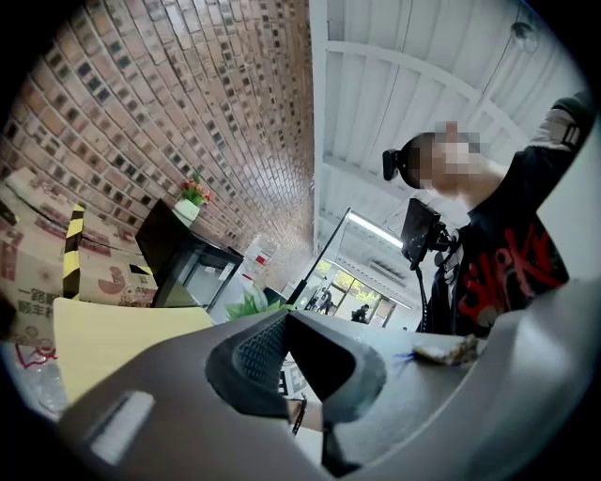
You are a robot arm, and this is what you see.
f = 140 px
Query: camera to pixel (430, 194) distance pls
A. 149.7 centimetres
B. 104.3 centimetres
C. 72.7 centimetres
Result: A.
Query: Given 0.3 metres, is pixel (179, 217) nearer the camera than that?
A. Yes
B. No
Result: B.
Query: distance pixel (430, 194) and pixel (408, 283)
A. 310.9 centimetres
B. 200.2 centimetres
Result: A.
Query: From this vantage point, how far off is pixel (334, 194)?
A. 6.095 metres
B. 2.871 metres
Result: B.
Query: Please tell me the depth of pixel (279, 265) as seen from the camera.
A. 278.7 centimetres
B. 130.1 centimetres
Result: A.
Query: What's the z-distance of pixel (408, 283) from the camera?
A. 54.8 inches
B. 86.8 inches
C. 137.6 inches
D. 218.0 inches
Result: C.
